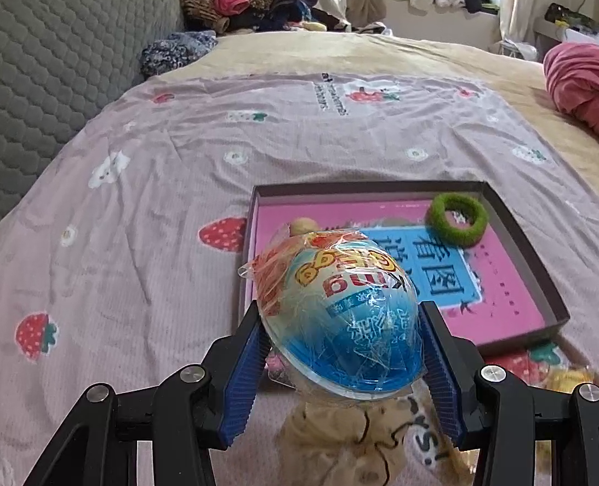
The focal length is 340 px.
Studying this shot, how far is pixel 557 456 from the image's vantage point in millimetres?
53

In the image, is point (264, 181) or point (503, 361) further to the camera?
point (264, 181)

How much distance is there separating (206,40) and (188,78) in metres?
0.508

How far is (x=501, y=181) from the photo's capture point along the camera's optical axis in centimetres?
43.5

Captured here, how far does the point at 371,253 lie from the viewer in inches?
4.14

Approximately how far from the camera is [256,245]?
365 mm

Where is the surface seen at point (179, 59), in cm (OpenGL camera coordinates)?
(-42.4, 59.8, -96.7)

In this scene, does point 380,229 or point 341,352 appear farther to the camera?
point 380,229

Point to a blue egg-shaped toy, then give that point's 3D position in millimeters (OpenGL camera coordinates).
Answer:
(347, 311), at (13, -19, -89)

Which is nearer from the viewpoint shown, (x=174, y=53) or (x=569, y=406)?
(x=569, y=406)

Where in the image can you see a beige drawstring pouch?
(347, 443)

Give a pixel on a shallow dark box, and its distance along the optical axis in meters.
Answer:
(528, 251), 0.315 meters

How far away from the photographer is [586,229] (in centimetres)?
35.4

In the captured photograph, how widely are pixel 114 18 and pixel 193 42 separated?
336 millimetres

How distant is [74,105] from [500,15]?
9.803 ft

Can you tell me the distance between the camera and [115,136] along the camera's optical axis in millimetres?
547

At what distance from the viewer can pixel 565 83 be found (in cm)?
62.0

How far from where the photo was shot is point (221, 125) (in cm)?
55.9

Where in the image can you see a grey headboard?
(23, 38)

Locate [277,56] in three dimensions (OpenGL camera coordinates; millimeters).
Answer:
(-88, 604, -986)

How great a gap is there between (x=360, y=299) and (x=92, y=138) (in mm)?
645
